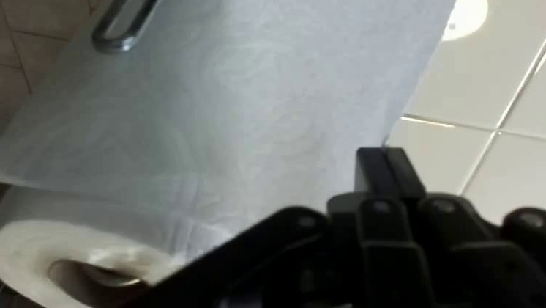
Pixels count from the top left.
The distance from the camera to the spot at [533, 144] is 50 cm.
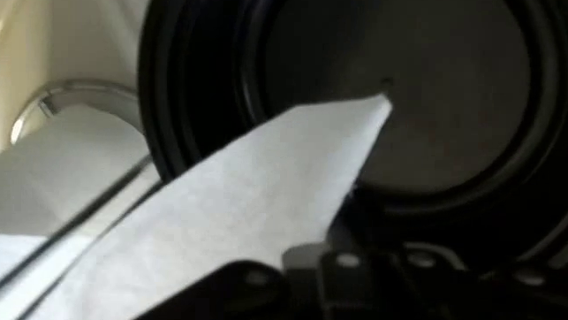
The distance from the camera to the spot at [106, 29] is 31 cm.
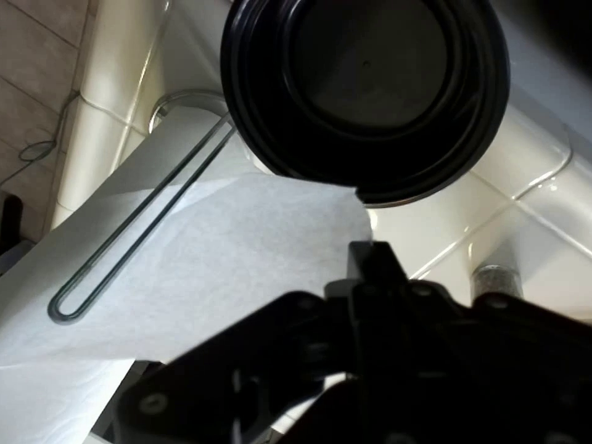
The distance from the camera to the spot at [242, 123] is 33 cm.
